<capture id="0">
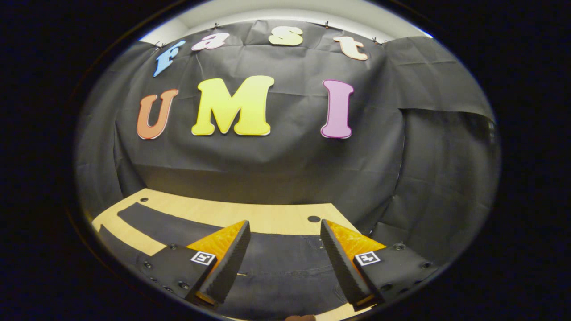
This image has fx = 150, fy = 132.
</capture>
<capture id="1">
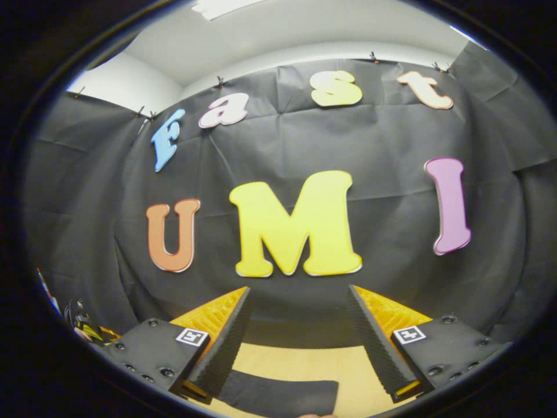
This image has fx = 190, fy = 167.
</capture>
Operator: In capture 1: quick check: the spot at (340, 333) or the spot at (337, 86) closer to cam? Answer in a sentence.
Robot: Of the spot at (340, 333) and the spot at (337, 86), the lower depth value goes to the spot at (340, 333).
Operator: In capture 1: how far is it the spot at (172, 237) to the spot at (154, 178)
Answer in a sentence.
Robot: From the spot at (172, 237) to the spot at (154, 178) it is 32.7 cm.
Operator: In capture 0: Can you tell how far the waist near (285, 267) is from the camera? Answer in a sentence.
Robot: Along the camera's viewing axis, the waist near (285, 267) is 24.1 cm out.
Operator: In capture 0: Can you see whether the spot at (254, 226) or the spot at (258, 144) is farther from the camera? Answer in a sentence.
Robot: Comparing the spot at (254, 226) with the spot at (258, 144), the object at greater depth is the spot at (258, 144).
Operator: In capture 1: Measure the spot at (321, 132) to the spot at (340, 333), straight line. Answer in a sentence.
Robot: The actual distance between the spot at (321, 132) and the spot at (340, 333) is close to 71.6 cm.
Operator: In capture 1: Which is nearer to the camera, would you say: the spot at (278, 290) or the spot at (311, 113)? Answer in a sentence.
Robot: Measured from the camera, the closer of the spot at (278, 290) and the spot at (311, 113) is the spot at (278, 290).
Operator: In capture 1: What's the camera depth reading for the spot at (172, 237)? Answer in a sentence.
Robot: The range from the camera to the spot at (172, 237) is 60.6 cm.
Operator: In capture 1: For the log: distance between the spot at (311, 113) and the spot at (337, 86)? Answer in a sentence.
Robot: In the real scene, the spot at (311, 113) and the spot at (337, 86) are separated by 20.8 cm, point to point.
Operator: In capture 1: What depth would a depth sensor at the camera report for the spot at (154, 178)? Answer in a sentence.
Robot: The camera is separated from the spot at (154, 178) by 68.6 cm.
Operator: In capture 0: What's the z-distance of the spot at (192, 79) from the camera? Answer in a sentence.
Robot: Measured from the camera, the spot at (192, 79) is 46.4 cm away.
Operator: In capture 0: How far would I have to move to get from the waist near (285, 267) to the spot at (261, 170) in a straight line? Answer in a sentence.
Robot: distance from the waist near (285, 267) to the spot at (261, 170) is roughly 41.7 cm
